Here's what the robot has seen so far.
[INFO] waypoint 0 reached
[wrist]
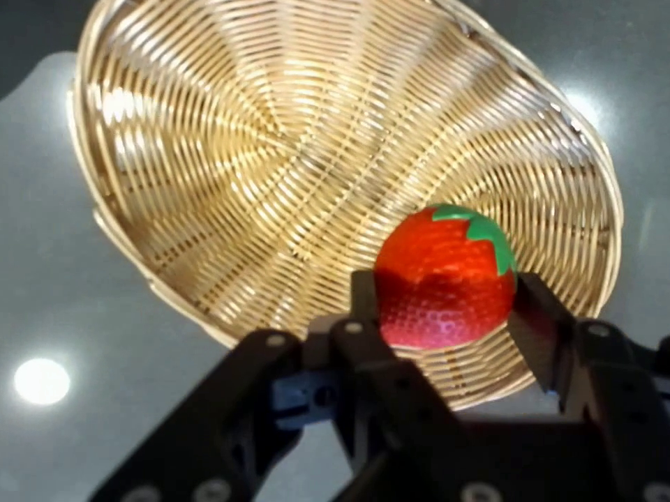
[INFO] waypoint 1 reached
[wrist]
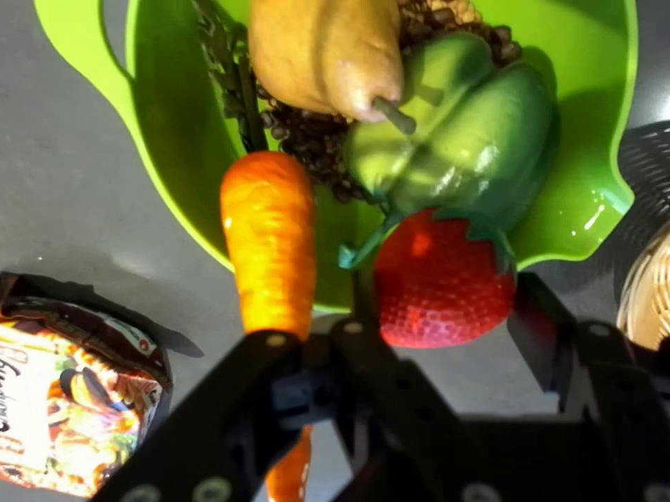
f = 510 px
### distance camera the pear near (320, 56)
18.3 cm

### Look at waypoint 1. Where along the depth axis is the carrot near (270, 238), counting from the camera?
18.6 cm

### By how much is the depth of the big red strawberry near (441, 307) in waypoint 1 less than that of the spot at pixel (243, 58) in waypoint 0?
7.9 cm

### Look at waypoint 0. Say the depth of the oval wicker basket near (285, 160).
24.3 cm

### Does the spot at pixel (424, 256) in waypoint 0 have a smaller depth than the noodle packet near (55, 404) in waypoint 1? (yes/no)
Yes

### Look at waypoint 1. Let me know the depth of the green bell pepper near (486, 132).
18.3 cm

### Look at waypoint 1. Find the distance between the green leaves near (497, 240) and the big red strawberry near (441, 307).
2.8 cm

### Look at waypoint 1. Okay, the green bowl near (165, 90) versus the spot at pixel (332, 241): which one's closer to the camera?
The green bowl near (165, 90)

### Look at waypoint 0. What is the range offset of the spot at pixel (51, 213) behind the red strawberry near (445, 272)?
10.8 cm

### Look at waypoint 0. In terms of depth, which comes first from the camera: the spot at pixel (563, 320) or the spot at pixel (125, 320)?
The spot at pixel (563, 320)

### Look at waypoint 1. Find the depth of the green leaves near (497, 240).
15.6 cm

